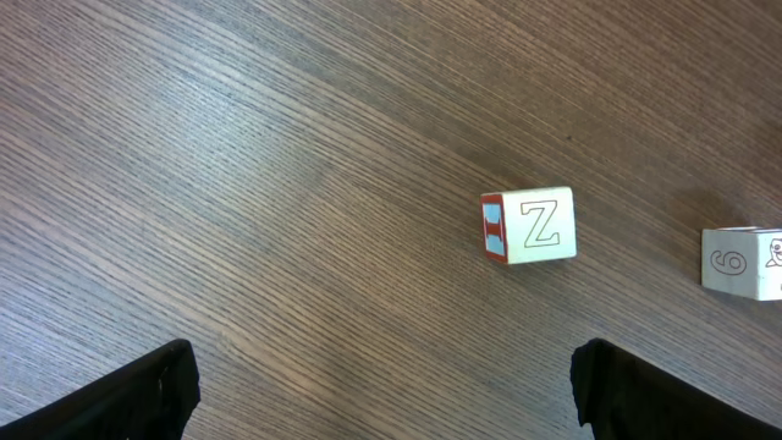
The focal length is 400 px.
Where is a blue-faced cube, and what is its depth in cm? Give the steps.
Location: (528, 214)
Endpoints: (484, 229), (574, 222)
Span in pixels = sqrt((574 - 484)**2 + (229 - 222)**2) = 90 px
Physical span ~ 3.8 cm
Depth = focal length * physical span / span in pixels = 400 * 3.8 / 90 = 16.9 cm
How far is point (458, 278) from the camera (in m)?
0.19
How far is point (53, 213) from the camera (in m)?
0.17
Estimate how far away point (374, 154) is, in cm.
18.7
